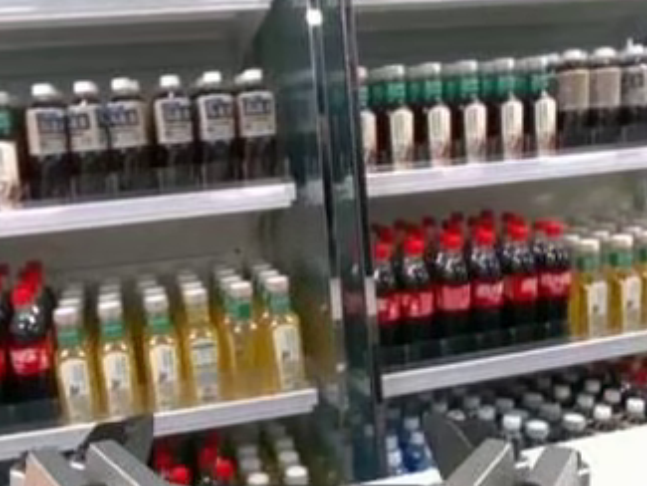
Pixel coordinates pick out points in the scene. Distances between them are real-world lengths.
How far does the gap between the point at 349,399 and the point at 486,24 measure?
923 millimetres

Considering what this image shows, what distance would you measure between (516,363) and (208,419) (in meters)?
0.585

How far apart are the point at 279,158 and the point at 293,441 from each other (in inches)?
22.32

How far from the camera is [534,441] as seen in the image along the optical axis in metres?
1.307

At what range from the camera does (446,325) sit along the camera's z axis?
1255 millimetres

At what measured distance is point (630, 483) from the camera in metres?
0.627

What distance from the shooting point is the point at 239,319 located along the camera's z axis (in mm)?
1133

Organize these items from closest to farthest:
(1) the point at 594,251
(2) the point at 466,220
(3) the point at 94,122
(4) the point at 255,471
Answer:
(3) the point at 94,122 < (4) the point at 255,471 < (1) the point at 594,251 < (2) the point at 466,220

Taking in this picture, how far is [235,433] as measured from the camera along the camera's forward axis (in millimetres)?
1311

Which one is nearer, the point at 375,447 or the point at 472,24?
the point at 375,447

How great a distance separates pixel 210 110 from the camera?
1.113 meters

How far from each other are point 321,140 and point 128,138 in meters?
0.324

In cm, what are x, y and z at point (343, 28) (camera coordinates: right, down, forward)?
(2.7, -33.3, 104.8)

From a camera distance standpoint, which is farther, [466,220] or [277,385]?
[466,220]

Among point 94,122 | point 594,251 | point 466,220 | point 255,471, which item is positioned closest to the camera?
point 94,122

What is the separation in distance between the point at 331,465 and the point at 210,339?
0.998ft

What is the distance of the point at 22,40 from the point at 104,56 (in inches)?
6.69

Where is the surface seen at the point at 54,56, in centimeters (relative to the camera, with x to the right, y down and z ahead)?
(-55.3, -38.2, 130.4)

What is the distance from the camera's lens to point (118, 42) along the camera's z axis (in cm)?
130.1

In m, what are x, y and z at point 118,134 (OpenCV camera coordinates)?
(-0.344, -0.181, 1.071)

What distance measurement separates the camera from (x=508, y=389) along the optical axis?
4.931ft

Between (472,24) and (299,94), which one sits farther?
(472,24)

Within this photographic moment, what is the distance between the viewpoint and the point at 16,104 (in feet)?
3.412
